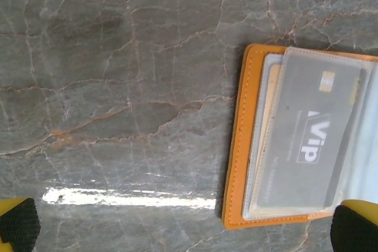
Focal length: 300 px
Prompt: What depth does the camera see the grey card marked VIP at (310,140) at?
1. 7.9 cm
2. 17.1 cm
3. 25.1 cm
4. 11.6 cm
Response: 2

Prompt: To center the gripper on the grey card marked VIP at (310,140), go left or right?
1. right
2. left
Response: 1

